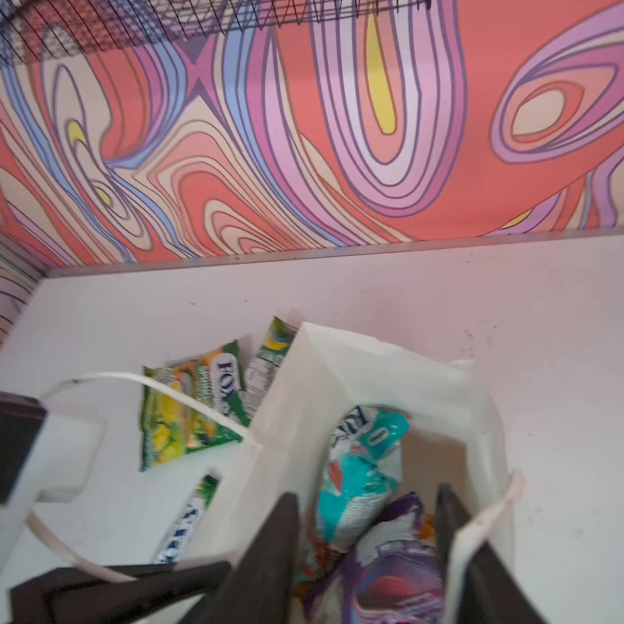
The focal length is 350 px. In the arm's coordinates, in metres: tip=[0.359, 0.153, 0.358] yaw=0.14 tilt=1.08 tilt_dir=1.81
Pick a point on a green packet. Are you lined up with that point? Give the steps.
Green packet: at (178, 430)
Where the gripper would land if it went straight down: (411, 552)
Offset right in the image: about -0.292 m
Offset up in the image: about 0.129 m
Image right, in the arm's axes = (cos(yaw), sin(yaw)) = (cos(0.14), sin(0.14)) = (0.990, 0.140)
Image up, in the arm's axes = (-sin(yaw), cos(yaw)) = (-0.140, 0.990)
Move = offset right * image right + offset up * image up = -0.292 * (0.990, 0.140) + 0.129 * (-0.140, 0.990) = (-0.307, 0.087) m
Target = tip + move = (0.359, 0.153) + (-0.307, 0.087) = (0.052, 0.240) m
Length of the move = sqrt((-0.307)^2 + 0.087^2) = 0.319 m
Lined up (within 0.02 m)? 0.319 >= 0.02, so no
